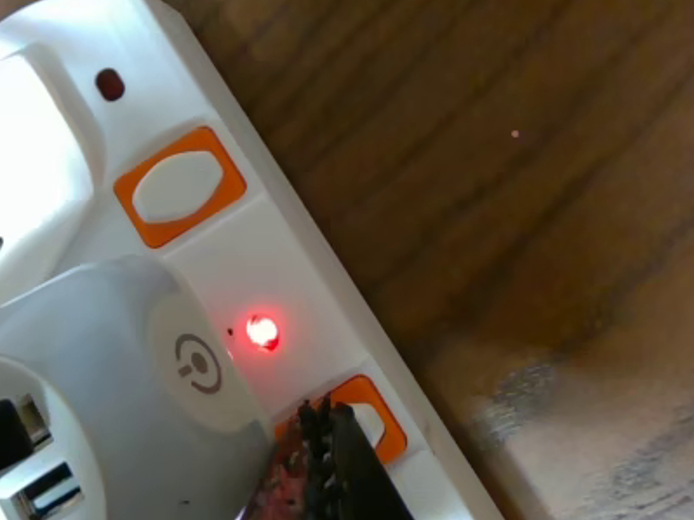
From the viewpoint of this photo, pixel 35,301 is 3 inches away.
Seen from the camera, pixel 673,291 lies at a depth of 4 inches.
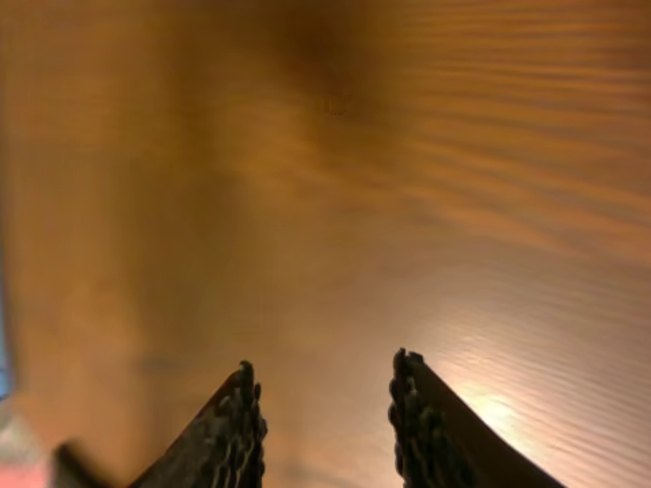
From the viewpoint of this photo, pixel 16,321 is 26 inches away.
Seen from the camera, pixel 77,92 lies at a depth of 21 inches.
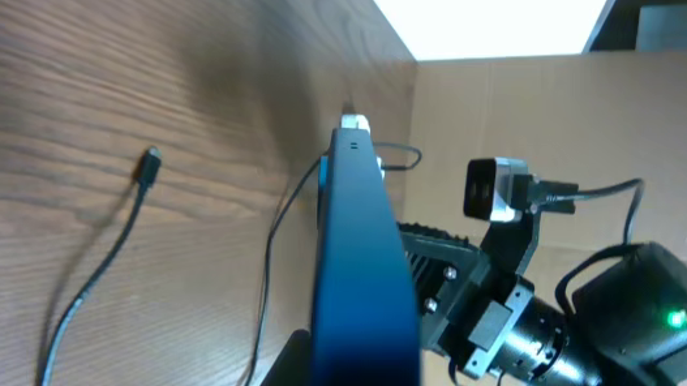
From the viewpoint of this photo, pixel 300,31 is 20 inches away.
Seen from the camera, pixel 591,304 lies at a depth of 10 inches.
